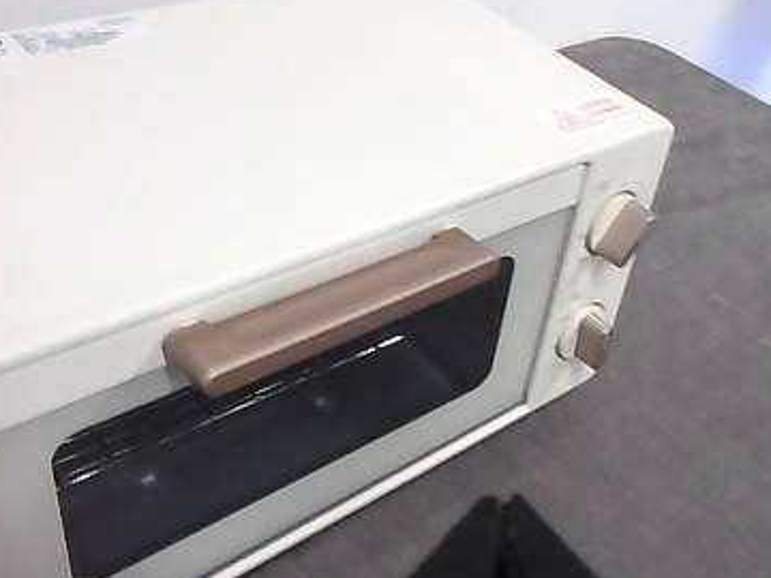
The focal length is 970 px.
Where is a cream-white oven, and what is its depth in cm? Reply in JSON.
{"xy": [172, 279], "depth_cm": 33.3}
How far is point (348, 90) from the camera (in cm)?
45.3
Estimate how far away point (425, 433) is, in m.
0.503
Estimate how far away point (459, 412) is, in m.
0.514
